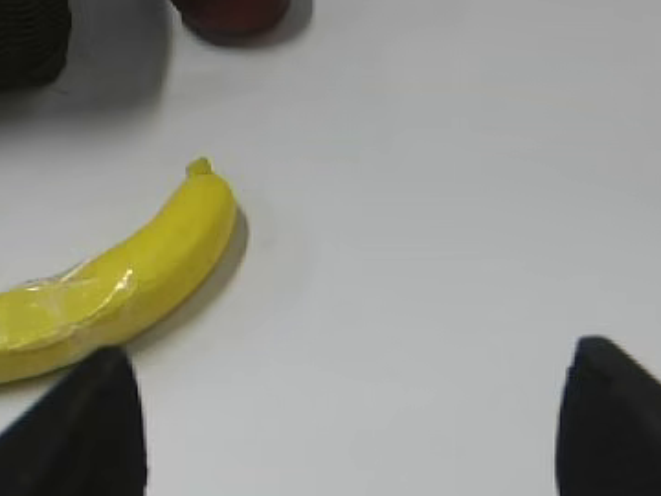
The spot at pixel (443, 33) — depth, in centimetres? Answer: 51.2 cm.
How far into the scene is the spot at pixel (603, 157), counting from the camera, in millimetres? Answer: 442 mm.
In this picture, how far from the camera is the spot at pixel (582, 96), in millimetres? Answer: 469 mm.
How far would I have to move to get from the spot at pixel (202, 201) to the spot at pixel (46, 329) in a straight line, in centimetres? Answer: 8.8 cm.
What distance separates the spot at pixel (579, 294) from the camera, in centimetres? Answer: 39.5 cm.
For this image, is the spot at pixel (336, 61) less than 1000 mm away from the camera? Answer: Yes.
